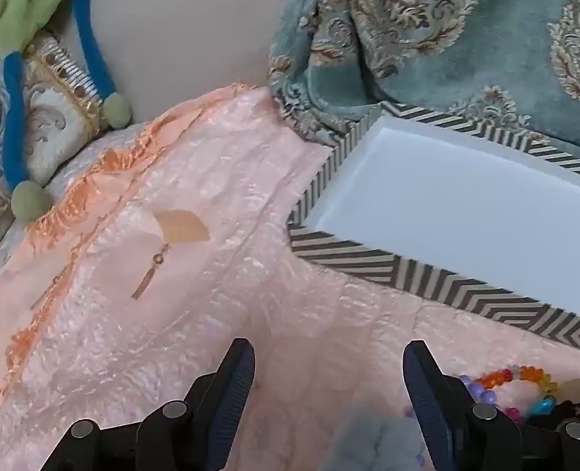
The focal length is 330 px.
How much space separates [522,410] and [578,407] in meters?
0.041

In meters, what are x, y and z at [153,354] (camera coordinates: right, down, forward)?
(-0.081, 0.066, 0.171)

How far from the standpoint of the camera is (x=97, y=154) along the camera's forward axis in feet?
1.658

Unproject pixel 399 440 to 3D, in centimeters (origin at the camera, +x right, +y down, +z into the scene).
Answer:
(4.7, 9.0, 11.9)

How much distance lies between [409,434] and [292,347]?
90mm

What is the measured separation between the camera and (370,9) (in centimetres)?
31.6

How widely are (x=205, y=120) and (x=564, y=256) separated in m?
0.445

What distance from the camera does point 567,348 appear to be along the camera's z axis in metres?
0.159

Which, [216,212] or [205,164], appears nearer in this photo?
[216,212]

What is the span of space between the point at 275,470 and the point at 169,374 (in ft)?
0.249

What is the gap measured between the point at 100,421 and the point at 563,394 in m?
0.280

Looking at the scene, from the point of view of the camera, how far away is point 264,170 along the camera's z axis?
33.9 centimetres

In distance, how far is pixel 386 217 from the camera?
0.268 m

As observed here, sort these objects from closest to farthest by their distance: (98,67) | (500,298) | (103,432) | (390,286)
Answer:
(103,432) < (500,298) < (390,286) < (98,67)

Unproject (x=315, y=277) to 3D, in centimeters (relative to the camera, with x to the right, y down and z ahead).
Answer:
(1.8, 3.0, 23.6)

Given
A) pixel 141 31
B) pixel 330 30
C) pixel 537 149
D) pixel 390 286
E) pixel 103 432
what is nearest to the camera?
pixel 103 432

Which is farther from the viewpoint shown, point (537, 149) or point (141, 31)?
point (141, 31)

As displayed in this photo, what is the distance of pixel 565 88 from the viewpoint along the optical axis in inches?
11.11

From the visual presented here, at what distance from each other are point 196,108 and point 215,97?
1.70 inches

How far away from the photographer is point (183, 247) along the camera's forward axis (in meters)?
0.280

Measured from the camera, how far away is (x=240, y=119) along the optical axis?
0.423 m

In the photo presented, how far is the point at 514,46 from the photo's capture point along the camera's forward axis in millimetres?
294

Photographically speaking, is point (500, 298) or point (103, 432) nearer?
point (103, 432)
